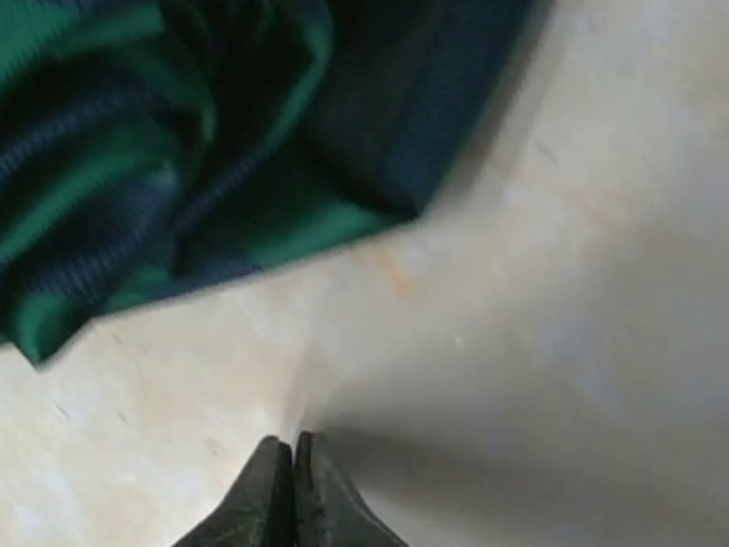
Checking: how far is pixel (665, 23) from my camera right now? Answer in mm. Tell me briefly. Approximately 110 millimetres.
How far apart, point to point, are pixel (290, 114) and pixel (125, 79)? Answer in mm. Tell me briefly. Approximately 25 millimetres.
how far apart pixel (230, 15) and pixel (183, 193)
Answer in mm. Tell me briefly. Around 24 millimetres, point to point.
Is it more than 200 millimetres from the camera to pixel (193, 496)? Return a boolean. false
